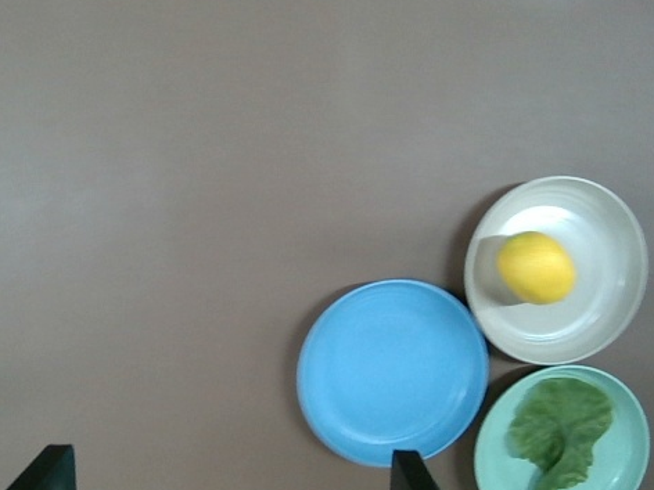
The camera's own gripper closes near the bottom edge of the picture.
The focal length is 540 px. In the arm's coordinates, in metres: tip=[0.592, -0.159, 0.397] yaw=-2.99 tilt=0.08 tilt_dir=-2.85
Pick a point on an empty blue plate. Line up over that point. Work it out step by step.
Empty blue plate: at (392, 373)
Going straight down, the gripper lands at: (229, 305)
Gap right in the picture ≈ 0.169 m
Gap up in the picture ≈ -0.075 m
Picture right, in the arm's axes = (cos(yaw), sin(yaw)) = (cos(-2.99), sin(-2.99)) = (-0.989, -0.151)
Picture up, in the arm's axes = (-sin(yaw), cos(yaw)) = (0.151, -0.989)
Move = gap right · picture right + gap up · picture up = 0.169 · (-0.989, -0.151) + (-0.075) · (0.151, -0.989) = (-0.178, 0.049) m
New position = tip + move = (0.592, -0.159) + (-0.178, 0.049) = (0.414, -0.110) m
Distance to move = √((-0.178)² + 0.049²) = 0.185 m
Lined up before the move (within 0.02 m)? 0.185 ≥ 0.02, so no
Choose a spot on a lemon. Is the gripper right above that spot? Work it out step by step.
Lemon: at (536, 267)
Going straight down, the gripper lands at: (229, 305)
Gap right in the picture ≈ 0.290 m
Gap up in the picture ≈ 0.036 m
Picture right, in the arm's axes = (cos(yaw), sin(yaw)) = (cos(-2.99), sin(-2.99)) = (-0.989, -0.151)
Picture up, in the arm's axes = (-sin(yaw), cos(yaw)) = (0.151, -0.989)
Move = gap right · picture right + gap up · picture up = 0.290 · (-0.989, -0.151) + 0.036 · (0.151, -0.989) = (-0.281, -0.079) m
New position = tip + move = (0.592, -0.159) + (-0.281, -0.079) = (0.311, -0.238) m
Distance to move = √((-0.281)² + (-0.079)²) = 0.292 m
Lined up (within 0.02 m)? 0.292 ≥ 0.02, so no
